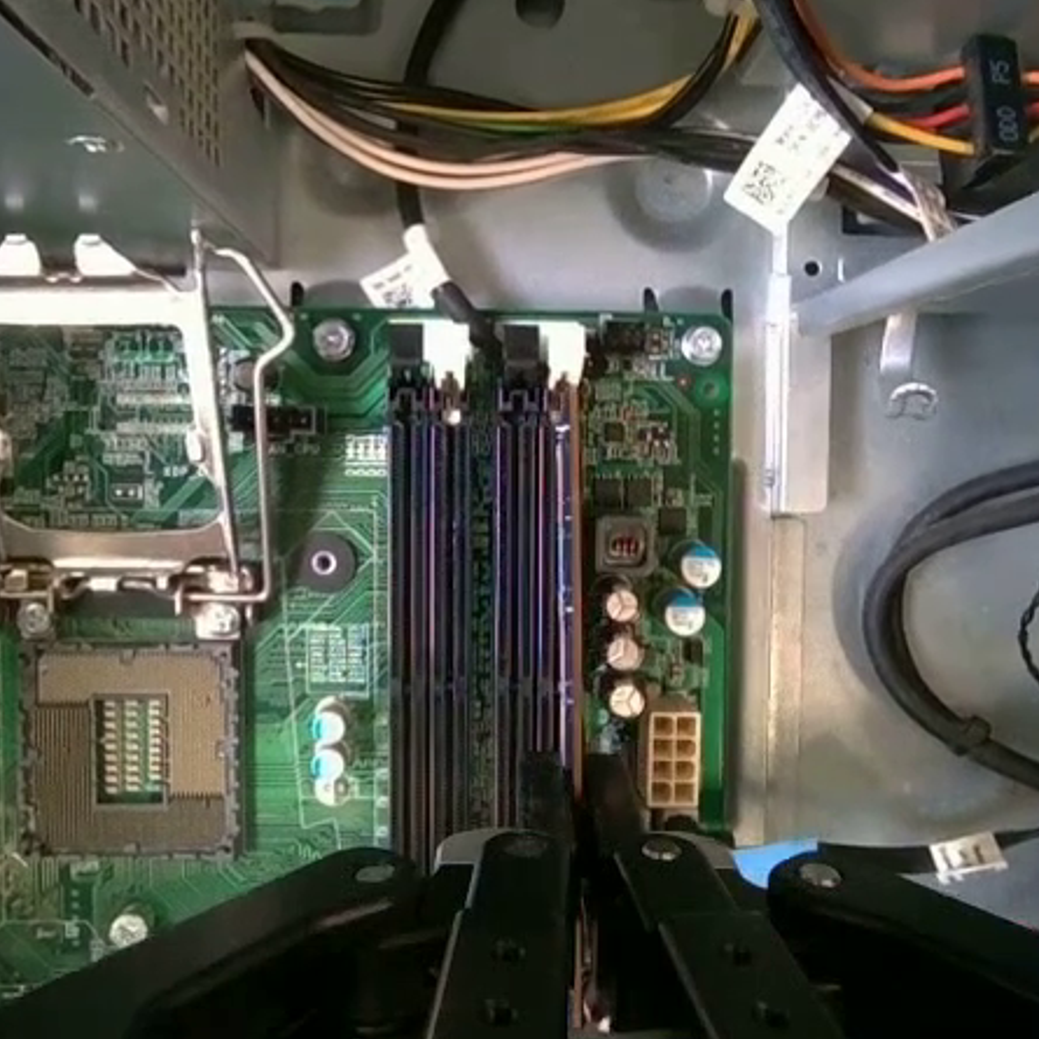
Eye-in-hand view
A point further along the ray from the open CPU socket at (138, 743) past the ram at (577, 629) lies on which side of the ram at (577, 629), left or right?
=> Right.
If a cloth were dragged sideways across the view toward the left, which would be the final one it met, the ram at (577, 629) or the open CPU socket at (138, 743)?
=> The open CPU socket.
